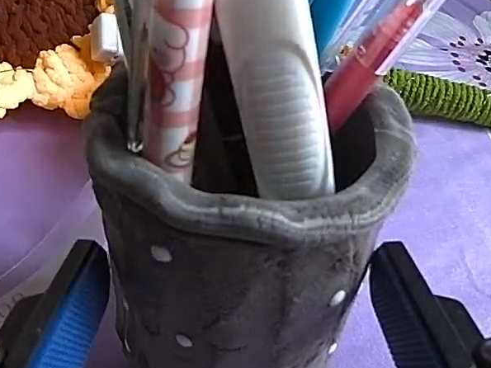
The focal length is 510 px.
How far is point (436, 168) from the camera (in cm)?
25.2
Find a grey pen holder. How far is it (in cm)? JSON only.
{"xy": [234, 294], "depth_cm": 9.0}
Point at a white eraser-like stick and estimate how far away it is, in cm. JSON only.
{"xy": [262, 11], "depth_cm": 8.2}
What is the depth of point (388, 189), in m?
0.090
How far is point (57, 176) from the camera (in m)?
0.229
